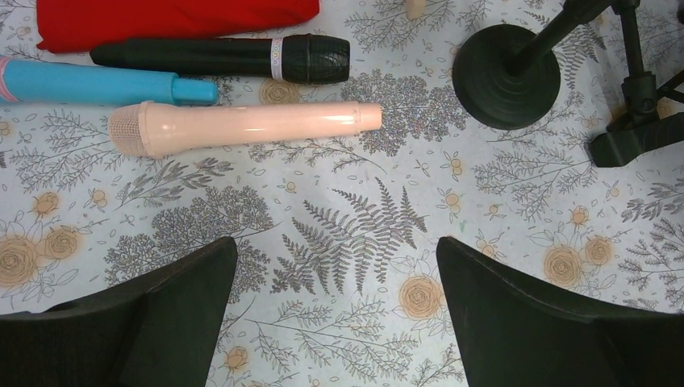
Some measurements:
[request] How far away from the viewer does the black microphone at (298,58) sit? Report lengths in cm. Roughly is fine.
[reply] approximately 30cm
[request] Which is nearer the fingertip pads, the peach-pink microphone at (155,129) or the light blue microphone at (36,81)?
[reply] the peach-pink microphone
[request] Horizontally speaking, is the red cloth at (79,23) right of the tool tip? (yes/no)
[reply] no
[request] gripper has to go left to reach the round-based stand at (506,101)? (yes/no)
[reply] no
